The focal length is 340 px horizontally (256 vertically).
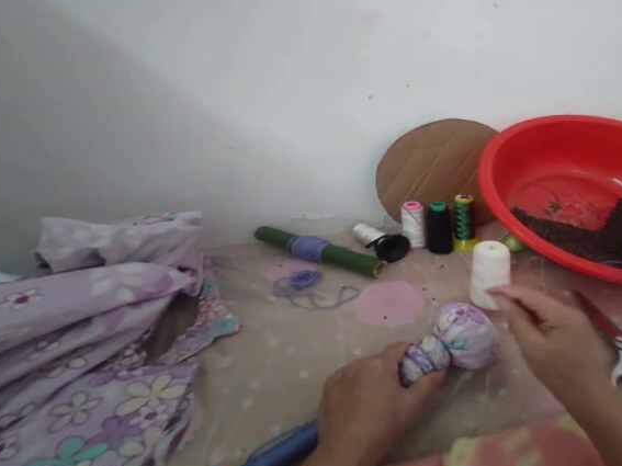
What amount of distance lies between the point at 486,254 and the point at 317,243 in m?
0.30

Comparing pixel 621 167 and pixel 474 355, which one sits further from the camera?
pixel 621 167

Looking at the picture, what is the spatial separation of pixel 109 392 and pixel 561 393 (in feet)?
1.32

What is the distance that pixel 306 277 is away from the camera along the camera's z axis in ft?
1.95

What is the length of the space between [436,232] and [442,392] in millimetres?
293

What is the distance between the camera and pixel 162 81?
1.917ft

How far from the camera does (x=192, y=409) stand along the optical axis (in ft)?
1.45

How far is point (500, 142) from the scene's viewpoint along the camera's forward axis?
1.474ft

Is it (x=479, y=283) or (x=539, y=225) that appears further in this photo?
(x=539, y=225)

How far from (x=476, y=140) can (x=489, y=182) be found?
6.48 inches

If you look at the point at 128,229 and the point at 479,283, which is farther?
the point at 128,229

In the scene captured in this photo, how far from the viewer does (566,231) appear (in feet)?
1.65

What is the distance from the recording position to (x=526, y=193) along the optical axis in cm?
55.9

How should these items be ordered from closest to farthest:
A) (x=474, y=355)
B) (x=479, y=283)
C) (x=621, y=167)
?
(x=474, y=355) < (x=479, y=283) < (x=621, y=167)

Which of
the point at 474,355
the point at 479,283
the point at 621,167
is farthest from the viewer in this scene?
the point at 621,167

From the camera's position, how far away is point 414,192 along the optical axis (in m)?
0.59

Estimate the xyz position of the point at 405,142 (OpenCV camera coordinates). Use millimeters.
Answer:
(154, -199, 540)

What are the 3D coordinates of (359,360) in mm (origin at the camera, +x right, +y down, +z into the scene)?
(49, 151, 355)

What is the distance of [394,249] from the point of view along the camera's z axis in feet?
1.97

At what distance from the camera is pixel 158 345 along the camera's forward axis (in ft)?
1.78

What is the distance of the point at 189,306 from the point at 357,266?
9.58 inches

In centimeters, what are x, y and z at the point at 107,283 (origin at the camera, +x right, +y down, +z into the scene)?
(-20.6, 6.3, 47.2)

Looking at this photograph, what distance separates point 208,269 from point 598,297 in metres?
0.61
